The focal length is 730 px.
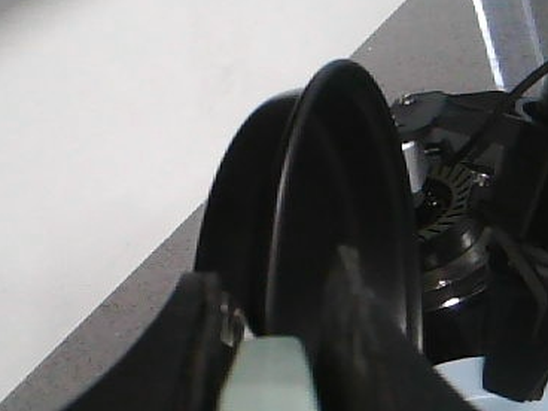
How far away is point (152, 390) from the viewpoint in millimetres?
82

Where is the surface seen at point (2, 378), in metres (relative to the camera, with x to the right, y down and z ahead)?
(-0.224, 0.143, 0.619)

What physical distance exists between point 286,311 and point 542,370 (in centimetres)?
18.1

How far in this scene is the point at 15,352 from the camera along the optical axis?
0.624m

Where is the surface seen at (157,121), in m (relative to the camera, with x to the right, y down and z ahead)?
(-0.112, -0.080, 0.695)

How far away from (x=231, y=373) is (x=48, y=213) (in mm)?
555

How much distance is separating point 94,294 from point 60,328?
0.042 m

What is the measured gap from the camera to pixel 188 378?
0.088m

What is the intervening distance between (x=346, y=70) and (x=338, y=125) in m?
0.028

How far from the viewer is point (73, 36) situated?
0.618 m

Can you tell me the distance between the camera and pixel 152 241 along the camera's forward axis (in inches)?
28.11

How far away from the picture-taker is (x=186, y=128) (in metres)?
0.724

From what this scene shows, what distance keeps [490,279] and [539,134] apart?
7.4 centimetres

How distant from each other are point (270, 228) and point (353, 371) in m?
0.060

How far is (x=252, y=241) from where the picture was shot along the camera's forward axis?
0.154 meters

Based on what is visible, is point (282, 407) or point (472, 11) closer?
point (282, 407)

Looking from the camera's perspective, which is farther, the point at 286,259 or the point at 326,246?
the point at 326,246

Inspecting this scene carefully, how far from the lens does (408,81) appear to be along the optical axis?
2.650 feet

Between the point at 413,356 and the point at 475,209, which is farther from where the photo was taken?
the point at 475,209

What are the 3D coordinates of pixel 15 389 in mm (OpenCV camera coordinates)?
(-218, 155, 633)

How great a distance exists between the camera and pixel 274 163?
0.163 metres

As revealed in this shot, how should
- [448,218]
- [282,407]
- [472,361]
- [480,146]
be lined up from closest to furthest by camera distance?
[282,407], [480,146], [472,361], [448,218]

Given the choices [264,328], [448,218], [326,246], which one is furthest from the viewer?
[448,218]
